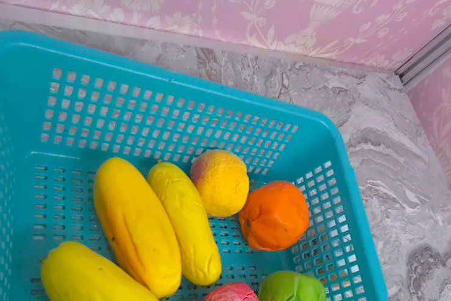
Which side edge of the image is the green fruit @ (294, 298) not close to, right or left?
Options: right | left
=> left
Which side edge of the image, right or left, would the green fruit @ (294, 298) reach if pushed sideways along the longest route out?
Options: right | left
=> left
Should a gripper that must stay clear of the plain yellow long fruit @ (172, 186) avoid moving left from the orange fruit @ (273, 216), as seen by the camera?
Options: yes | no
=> yes
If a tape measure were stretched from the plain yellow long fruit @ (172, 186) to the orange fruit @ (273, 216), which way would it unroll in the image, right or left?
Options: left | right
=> right
